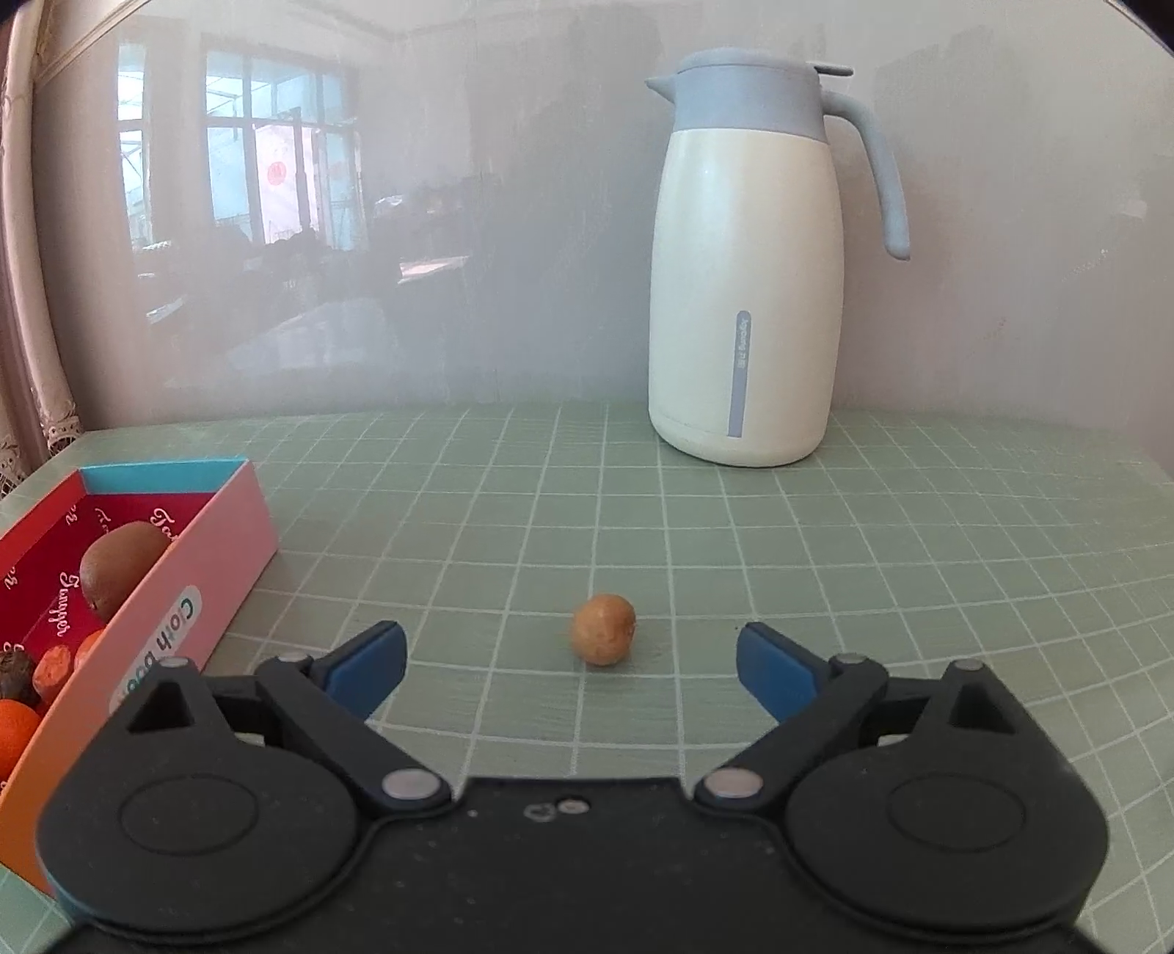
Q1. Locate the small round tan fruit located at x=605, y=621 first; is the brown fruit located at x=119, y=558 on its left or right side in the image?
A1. left

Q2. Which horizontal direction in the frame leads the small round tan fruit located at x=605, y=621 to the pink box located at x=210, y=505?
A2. left

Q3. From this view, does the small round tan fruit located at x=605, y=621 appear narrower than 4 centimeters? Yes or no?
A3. yes

